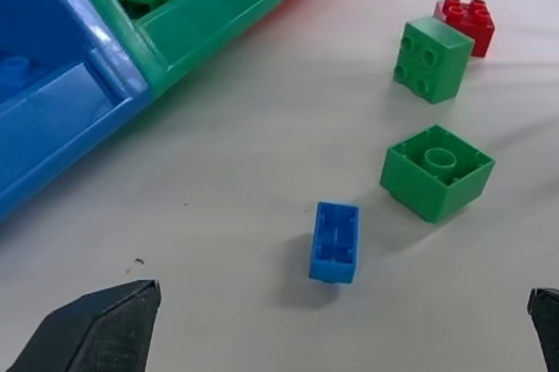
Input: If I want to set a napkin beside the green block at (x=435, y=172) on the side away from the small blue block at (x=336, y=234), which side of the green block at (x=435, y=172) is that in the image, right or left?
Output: right
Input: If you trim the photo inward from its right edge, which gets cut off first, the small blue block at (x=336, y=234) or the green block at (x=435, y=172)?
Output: the green block
